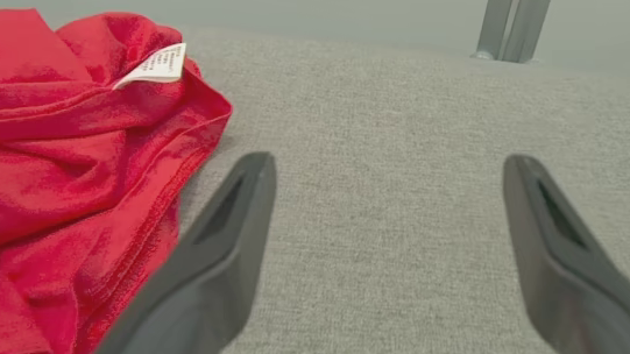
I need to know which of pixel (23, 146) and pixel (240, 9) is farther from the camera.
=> Pixel (240, 9).
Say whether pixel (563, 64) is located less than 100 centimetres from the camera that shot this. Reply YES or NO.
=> YES.
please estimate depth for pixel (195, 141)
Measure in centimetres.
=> ~28.5 centimetres.
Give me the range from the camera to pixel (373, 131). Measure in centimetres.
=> ~32.6 centimetres.
